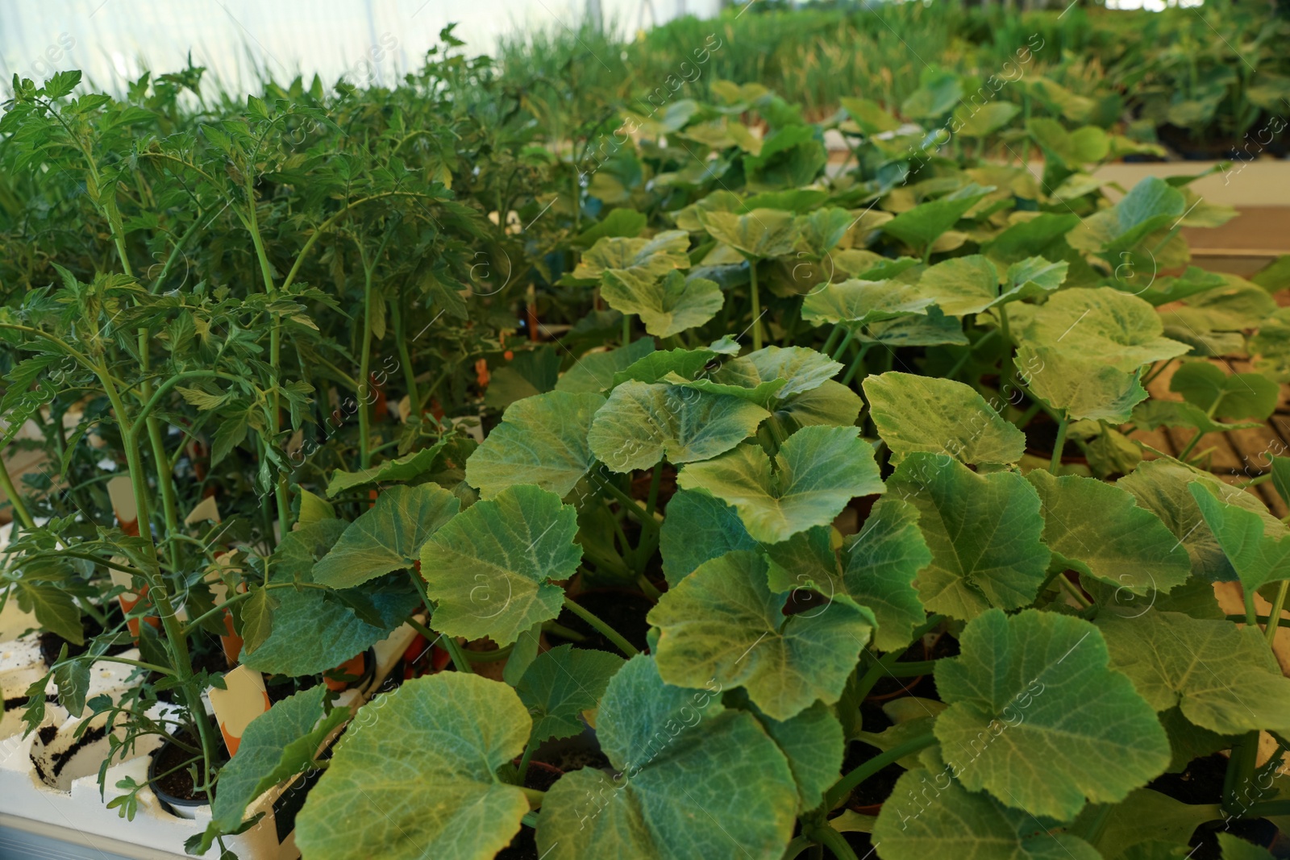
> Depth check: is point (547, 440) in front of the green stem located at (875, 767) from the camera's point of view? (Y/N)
N
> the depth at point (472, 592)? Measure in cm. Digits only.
54.1
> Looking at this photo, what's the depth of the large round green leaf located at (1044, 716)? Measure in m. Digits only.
0.468
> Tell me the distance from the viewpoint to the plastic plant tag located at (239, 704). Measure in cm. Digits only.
57.7
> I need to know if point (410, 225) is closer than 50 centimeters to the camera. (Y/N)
N
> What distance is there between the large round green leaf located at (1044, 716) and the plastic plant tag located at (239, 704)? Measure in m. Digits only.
0.404
